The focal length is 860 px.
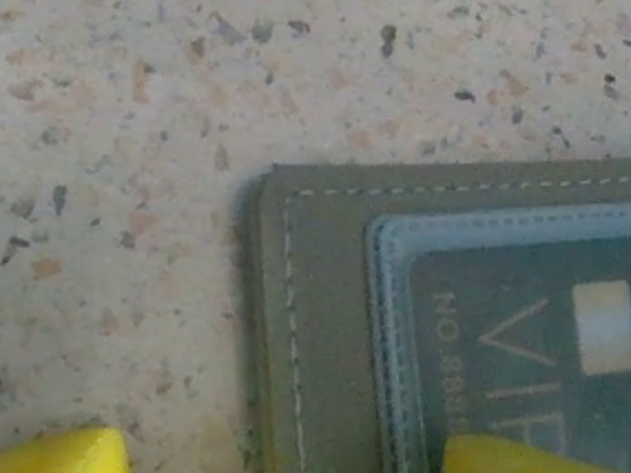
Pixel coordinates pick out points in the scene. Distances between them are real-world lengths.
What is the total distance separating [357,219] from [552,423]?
0.033 m

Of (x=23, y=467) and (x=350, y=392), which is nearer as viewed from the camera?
(x=23, y=467)

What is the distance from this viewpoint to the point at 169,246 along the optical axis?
3.83 inches

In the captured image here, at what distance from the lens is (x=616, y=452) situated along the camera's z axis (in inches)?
4.23

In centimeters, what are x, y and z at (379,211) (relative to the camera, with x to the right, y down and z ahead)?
(0.8, -0.3, 10.6)

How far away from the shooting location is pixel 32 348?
0.091 metres

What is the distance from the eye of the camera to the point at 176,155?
0.098 metres

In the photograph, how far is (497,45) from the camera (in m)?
0.116

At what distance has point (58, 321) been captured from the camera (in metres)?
0.092

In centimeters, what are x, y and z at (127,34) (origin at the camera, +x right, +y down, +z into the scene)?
(-2.2, -2.3, 9.7)

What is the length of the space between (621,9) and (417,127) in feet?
0.129

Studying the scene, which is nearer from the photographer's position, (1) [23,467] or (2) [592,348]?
(1) [23,467]

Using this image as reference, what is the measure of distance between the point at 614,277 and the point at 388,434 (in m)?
0.035

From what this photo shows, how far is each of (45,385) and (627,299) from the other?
0.231 ft

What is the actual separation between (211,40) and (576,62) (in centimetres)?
5.3

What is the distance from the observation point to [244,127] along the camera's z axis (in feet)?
0.334

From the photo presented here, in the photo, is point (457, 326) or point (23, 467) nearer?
point (23, 467)

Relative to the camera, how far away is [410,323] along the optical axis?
0.101 meters

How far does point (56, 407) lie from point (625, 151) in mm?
84

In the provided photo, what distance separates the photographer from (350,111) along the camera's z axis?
0.107 metres

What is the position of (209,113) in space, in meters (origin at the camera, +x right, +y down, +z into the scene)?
(-0.013, -0.014, 0.100)
